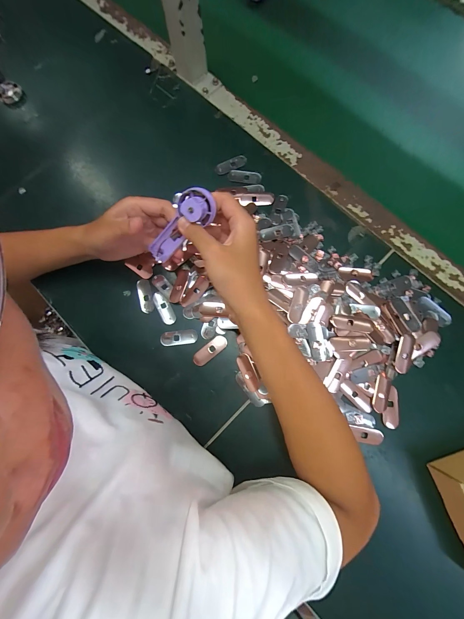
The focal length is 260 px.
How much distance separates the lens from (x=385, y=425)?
320 mm

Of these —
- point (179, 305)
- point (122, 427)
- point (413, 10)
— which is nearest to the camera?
point (122, 427)

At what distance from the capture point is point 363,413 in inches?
12.75

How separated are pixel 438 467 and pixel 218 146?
0.552 m

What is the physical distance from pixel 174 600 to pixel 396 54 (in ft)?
3.025

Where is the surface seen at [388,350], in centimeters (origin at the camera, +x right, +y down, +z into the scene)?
(19.9, 5.2, 33.0)

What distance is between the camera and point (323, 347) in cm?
32.8

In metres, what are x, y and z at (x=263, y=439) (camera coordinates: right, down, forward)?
(0.038, 0.161, 0.322)

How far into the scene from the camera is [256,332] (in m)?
0.248

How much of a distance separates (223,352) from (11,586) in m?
0.254

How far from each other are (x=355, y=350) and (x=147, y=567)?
0.947 feet

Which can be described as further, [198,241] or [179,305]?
[179,305]

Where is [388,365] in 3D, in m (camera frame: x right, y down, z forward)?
(0.199, 0.071, 0.330)

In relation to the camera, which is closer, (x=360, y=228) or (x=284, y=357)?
(x=284, y=357)

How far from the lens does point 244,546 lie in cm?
17.8

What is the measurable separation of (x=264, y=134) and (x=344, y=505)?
19.27 inches

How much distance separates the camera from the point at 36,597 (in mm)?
123

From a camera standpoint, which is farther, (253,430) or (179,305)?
(179,305)

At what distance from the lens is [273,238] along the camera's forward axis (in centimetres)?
36.3

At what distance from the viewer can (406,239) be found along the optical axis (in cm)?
37.0

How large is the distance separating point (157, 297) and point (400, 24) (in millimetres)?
751

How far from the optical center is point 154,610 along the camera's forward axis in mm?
129

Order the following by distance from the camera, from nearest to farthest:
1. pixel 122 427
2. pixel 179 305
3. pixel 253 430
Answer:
pixel 122 427, pixel 253 430, pixel 179 305
